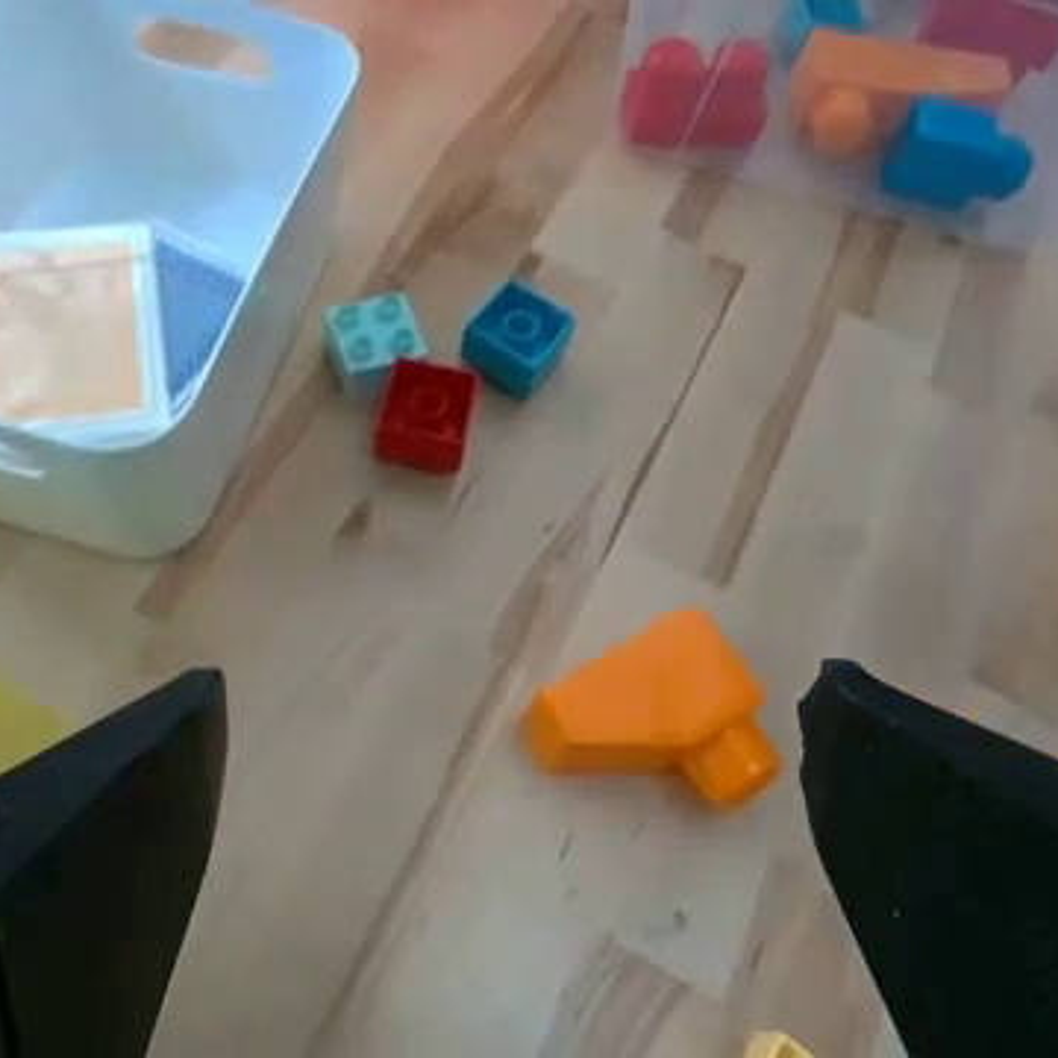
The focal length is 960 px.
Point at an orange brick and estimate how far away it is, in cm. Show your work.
Pixel: (645, 700)
Endpoints: (545, 767), (735, 649)
Size in the image = √((735 − 545)² + (767 − 649)²) = 224 px
Physical size ≈ 6.9 cm
Depth = focal length × physical size ÷ size in the image = 960 × 6.9 ÷ 224 = 29.6 cm
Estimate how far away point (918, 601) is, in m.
0.346
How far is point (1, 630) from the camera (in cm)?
30.8
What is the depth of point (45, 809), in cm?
7.1
